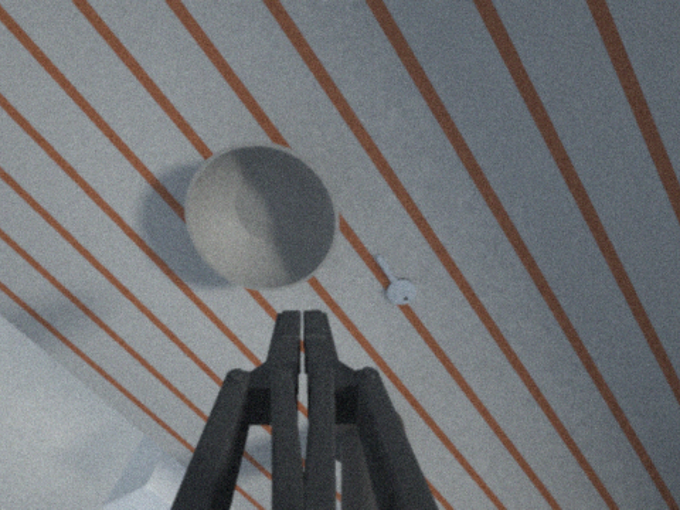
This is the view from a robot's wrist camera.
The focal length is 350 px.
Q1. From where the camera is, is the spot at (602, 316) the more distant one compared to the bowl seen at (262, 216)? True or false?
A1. true

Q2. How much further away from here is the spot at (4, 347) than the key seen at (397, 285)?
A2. Depth difference is 119.9 cm.

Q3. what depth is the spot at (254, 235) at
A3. Depth: 29.8 cm.

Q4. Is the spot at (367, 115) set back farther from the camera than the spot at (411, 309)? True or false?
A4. false

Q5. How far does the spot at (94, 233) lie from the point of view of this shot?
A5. Somewhere near 30.1 cm.

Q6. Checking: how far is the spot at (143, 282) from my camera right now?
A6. I'd say 32.3 cm.

